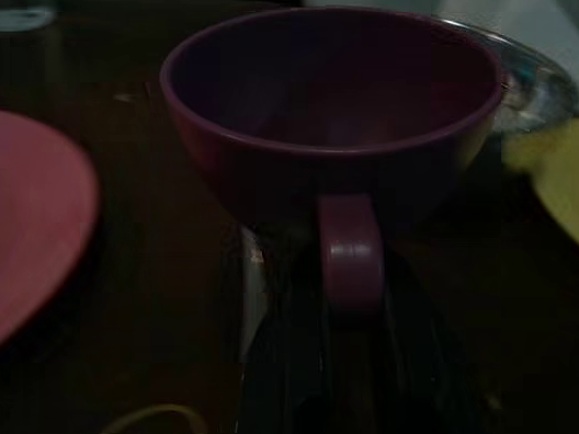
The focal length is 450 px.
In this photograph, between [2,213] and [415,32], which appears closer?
[415,32]

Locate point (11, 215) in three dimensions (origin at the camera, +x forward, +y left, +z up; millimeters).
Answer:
(202, 127, 1)

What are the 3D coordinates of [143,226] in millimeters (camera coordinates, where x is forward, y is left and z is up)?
(215, 71, -4)

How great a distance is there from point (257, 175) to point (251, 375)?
0.044 m

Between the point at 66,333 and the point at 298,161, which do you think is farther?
the point at 66,333

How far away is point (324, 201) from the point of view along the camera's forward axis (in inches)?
3.76

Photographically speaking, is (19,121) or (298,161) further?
(19,121)

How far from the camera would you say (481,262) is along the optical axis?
207mm

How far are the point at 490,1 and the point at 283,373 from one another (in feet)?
1.399

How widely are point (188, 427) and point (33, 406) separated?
5.1 centimetres

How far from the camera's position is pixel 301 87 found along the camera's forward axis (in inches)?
6.55

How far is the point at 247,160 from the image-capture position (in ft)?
0.312

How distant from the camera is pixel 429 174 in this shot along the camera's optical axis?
0.323ft

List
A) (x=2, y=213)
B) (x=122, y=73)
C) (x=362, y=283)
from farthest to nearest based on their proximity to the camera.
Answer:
1. (x=122, y=73)
2. (x=2, y=213)
3. (x=362, y=283)

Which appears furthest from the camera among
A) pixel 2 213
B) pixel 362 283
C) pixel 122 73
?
pixel 122 73

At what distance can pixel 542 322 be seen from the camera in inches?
7.22

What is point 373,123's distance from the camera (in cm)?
17.0

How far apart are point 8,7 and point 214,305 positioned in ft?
1.276

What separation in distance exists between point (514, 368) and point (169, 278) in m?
0.140

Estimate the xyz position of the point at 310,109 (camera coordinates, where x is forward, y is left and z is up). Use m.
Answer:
(0.171, -0.008, 0.042)

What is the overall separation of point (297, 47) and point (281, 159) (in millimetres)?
85

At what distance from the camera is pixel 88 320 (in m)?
0.172

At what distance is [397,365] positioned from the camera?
0.230 feet
